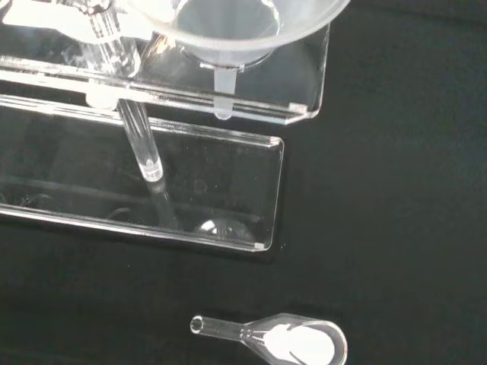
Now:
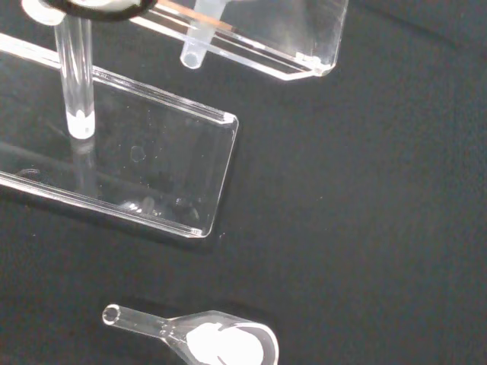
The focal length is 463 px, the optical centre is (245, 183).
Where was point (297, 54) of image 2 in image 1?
[291, 104]
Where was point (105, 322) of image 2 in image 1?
[193, 331]
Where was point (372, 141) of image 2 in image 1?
[415, 138]
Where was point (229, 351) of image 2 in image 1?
[302, 347]
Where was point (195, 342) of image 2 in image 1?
[272, 342]
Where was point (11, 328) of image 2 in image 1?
[121, 344]
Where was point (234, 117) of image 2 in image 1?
[279, 139]
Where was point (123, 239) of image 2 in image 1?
[199, 260]
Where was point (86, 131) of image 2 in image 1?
[156, 174]
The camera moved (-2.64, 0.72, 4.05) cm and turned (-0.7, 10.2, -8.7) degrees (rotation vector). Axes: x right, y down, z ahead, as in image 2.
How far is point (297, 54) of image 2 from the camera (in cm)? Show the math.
Match in image 1: (291, 104)
Lens distortion: small
With the camera's turn undone = (291, 104) rotated by (0.7, -10.2, 8.7) degrees = (221, 100)
Shift in x = 221 - 297 = -76 px
Pixels from centre = 221 - 245 = -24 px
Depth = (focal length * move right - pixels from centre * move ahead) / shift = (463 * (-2.64) - (-24) * 4.05) / (-76) = (-1222.32 - (-97.2)) / (-76) = -1125.12 / (-76) = 14.8 cm
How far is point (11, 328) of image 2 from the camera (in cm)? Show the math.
Match in image 1: (121, 344)
Lens distortion: small
With the camera's turn undone = (121, 344) rotated by (0.7, -10.2, 8.7) degrees = (3, 321)
Shift in x = 3 - 11 = -8 px, too small to triangulate
Depth ~ 26.2 cm
